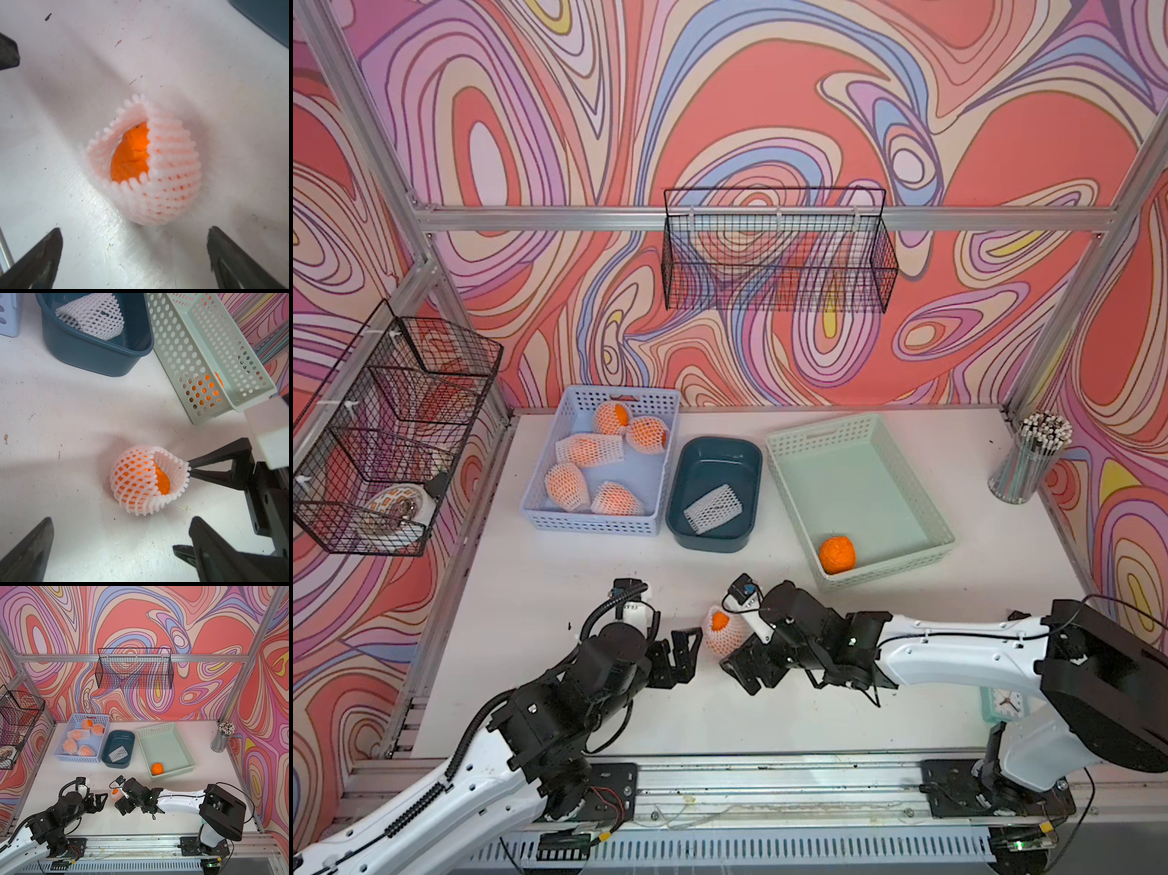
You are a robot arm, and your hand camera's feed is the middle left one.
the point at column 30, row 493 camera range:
6in
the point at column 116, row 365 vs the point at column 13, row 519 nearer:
The point at column 13, row 519
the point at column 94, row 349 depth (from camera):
8in
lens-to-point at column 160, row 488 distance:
7in
